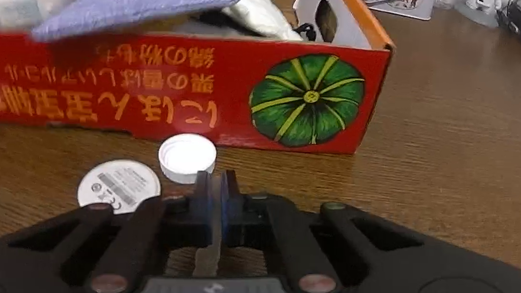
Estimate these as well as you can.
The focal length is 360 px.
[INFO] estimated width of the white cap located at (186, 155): 29 mm
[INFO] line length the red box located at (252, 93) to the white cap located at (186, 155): 47 mm
